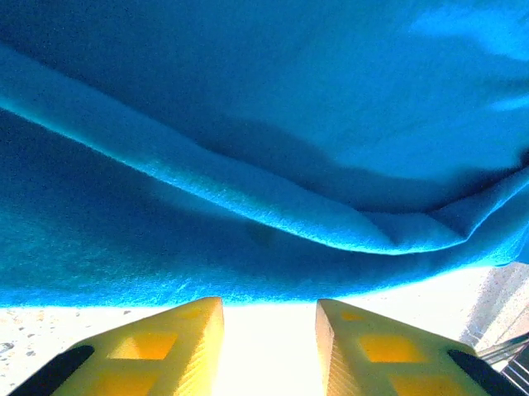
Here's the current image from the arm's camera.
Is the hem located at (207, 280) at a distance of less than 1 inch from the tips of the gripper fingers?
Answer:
No.
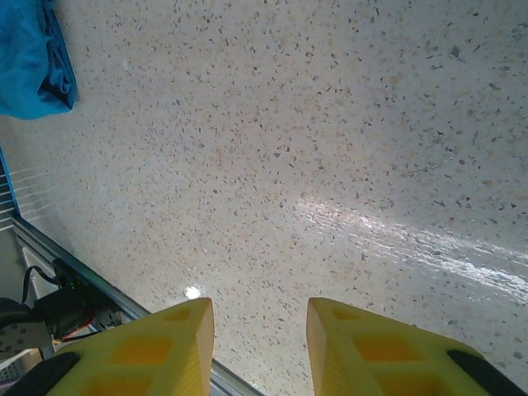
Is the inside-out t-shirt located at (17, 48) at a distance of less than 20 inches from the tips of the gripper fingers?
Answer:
Yes.
